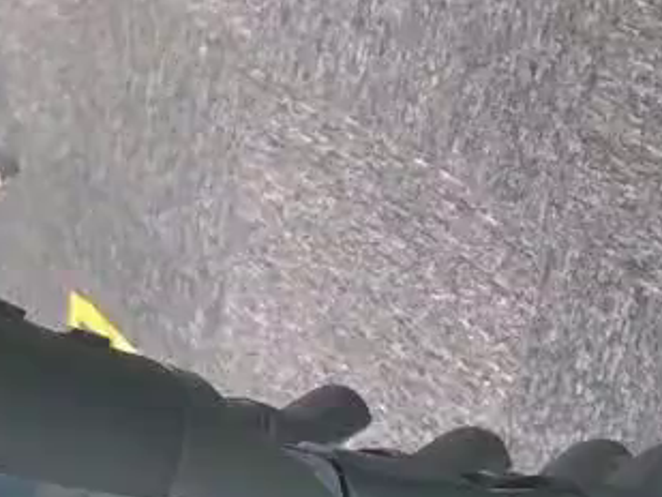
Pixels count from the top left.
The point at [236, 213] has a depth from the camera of 45 inches.
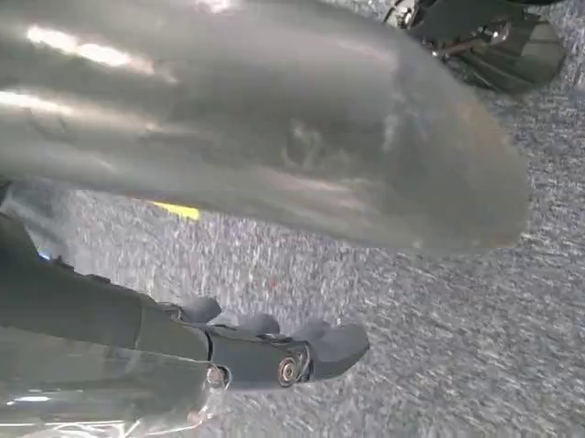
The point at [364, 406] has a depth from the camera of 26 inches.
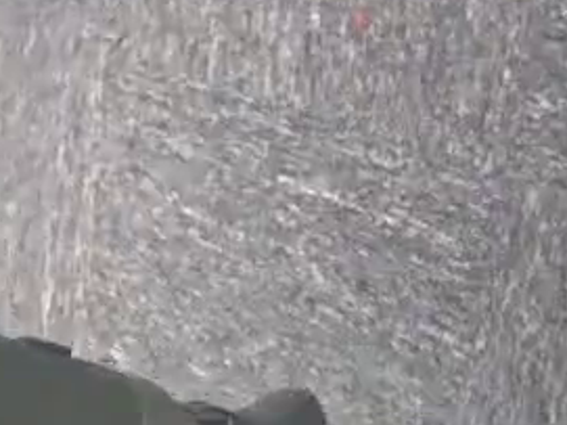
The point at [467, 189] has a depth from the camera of 27 inches.
